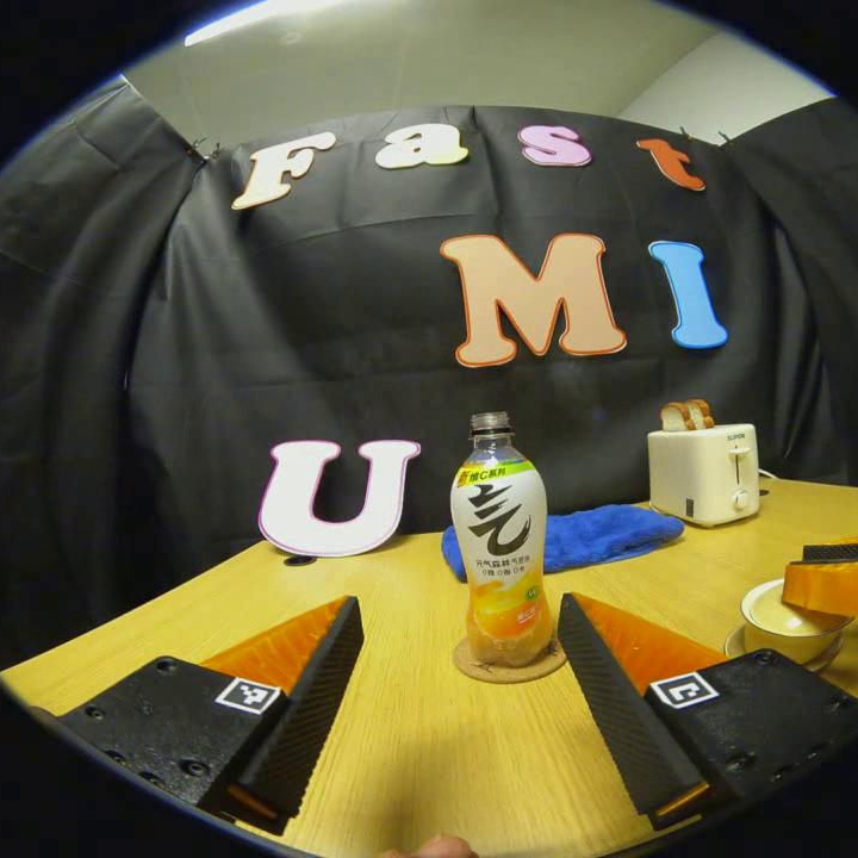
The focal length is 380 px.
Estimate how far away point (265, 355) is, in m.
0.715
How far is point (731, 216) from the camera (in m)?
0.732
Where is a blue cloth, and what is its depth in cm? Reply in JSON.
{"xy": [604, 534], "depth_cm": 47.5}
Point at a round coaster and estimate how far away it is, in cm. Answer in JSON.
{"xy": [483, 671], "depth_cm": 22.8}
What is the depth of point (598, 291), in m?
0.741
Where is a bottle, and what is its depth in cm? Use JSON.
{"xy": [498, 504], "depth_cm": 21.6}
